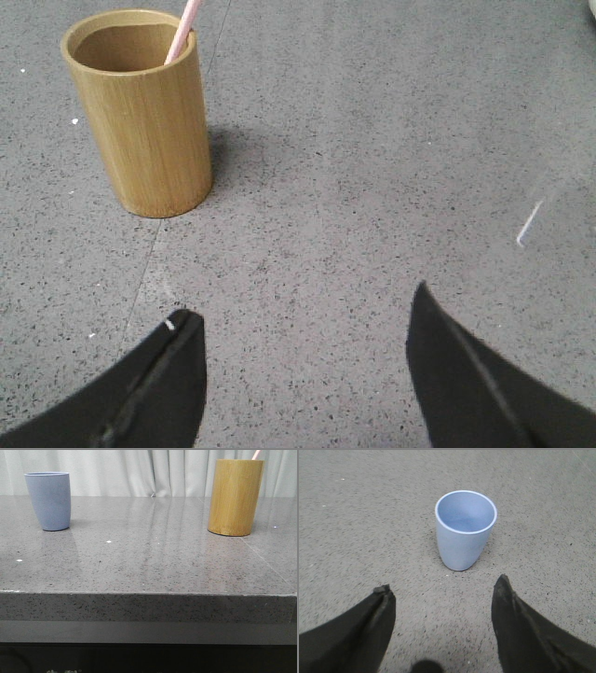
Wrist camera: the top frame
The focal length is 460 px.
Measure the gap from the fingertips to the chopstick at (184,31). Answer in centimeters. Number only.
24.7
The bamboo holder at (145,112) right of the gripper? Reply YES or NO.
NO
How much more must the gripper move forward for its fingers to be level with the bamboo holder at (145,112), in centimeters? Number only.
19.3
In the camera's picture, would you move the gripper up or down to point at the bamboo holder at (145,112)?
up
